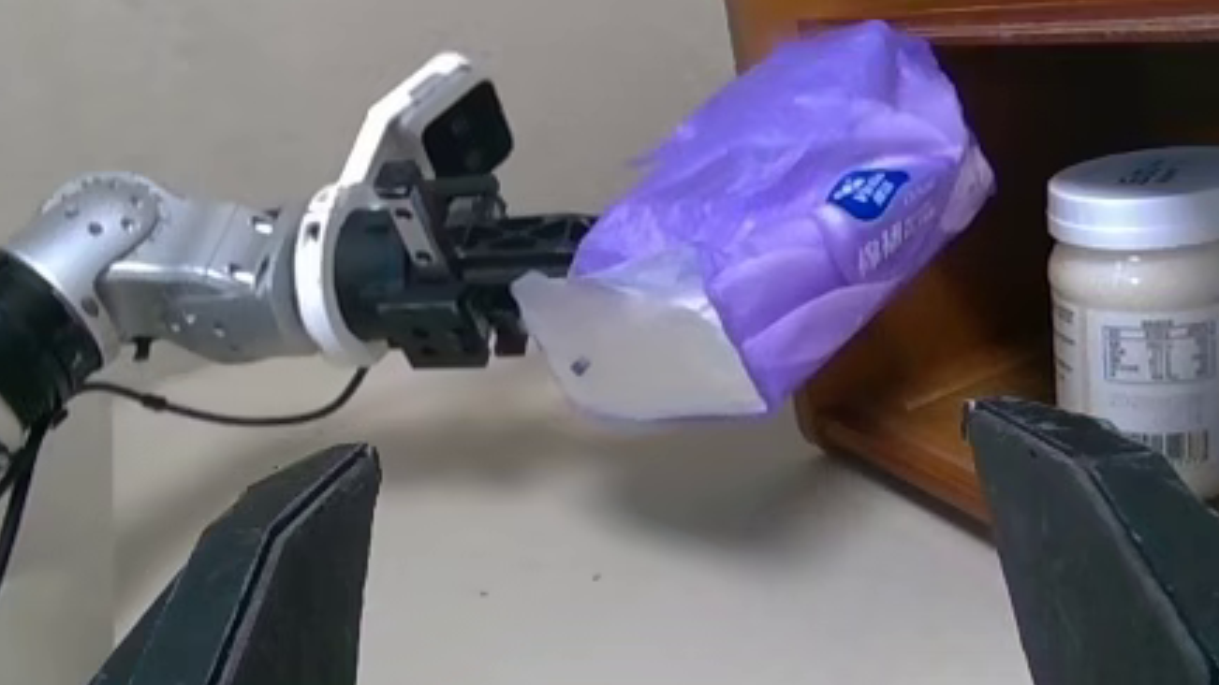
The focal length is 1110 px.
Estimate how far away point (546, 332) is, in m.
0.354
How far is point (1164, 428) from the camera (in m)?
0.331
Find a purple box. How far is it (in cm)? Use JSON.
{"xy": [799, 211], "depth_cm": 30.8}
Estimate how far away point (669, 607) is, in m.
0.357
